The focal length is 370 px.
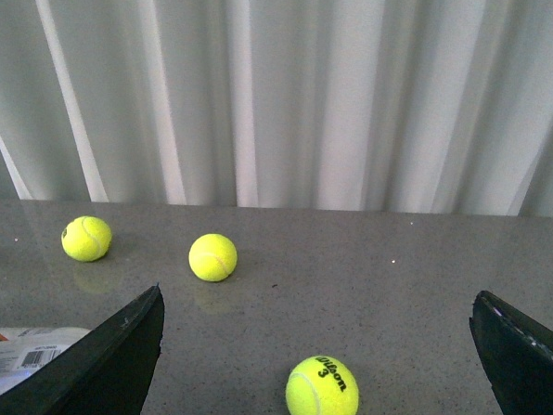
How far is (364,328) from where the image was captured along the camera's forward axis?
45.7 cm

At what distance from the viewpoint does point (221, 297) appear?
50.4 cm

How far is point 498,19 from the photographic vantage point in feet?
1.89

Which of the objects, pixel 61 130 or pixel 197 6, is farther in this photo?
pixel 61 130

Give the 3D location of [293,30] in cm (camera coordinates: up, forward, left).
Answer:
(28.2, 59.1, -2.7)

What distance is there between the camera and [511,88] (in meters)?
0.63

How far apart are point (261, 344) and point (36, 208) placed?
1.789 feet

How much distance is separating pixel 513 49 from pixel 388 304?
47.2cm

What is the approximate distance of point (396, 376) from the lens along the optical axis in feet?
1.30

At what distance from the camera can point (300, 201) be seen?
762 millimetres

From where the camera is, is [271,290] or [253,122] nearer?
[271,290]

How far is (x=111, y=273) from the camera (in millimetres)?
546

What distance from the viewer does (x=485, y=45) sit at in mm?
590

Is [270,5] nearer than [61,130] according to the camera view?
Yes

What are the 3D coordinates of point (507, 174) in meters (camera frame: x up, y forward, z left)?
(0.064, 0.701, -0.443)

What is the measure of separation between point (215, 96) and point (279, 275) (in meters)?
0.34

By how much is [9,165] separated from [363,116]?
0.66 m

